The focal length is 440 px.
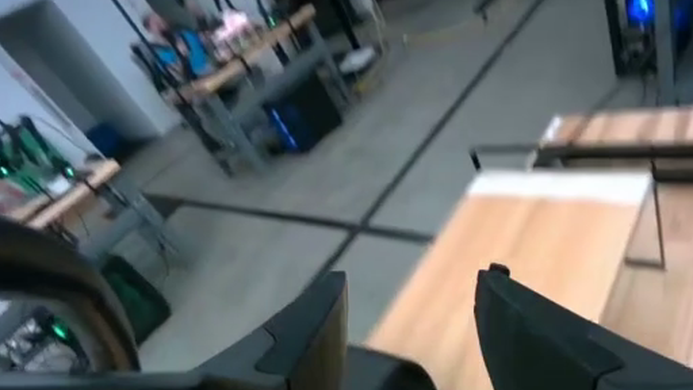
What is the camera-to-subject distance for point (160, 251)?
3.041 meters

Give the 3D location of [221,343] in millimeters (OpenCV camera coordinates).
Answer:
(-621, 740, 2191)

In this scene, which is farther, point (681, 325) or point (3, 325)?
point (3, 325)

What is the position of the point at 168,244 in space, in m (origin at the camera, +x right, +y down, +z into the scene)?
(-1.174, 0.330, 2.962)

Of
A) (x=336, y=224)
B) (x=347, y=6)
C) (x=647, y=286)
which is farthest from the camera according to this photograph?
(x=347, y=6)

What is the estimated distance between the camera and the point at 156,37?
345.2 cm

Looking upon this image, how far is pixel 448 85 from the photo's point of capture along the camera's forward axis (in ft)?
10.677

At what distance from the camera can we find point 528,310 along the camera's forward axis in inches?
2.98

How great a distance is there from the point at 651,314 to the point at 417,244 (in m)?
1.584

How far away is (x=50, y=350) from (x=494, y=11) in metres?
4.210

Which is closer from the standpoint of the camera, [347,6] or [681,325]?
[681,325]

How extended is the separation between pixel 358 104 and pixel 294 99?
0.660m

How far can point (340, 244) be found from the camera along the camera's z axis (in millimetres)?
2346

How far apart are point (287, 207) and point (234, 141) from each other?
86.0 cm

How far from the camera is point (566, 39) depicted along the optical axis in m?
2.934

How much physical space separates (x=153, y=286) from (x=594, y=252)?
2.714 meters

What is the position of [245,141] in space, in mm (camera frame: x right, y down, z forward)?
(-768, -407, 3443)

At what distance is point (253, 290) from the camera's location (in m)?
2.412

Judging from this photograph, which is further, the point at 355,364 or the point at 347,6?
the point at 347,6

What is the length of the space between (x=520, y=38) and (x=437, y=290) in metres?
3.385

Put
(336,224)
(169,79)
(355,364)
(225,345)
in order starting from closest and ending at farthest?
(355,364) → (225,345) → (336,224) → (169,79)

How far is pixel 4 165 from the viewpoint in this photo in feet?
8.251

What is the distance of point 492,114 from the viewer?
2640 millimetres
